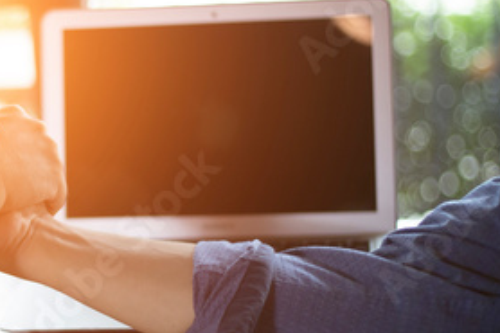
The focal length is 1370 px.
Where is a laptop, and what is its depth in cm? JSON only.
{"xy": [218, 128], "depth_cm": 135.1}
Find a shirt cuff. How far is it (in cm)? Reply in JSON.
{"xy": [225, 312], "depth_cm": 97.0}
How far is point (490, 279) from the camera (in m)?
0.971
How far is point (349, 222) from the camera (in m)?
1.337
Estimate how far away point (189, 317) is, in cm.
99.9
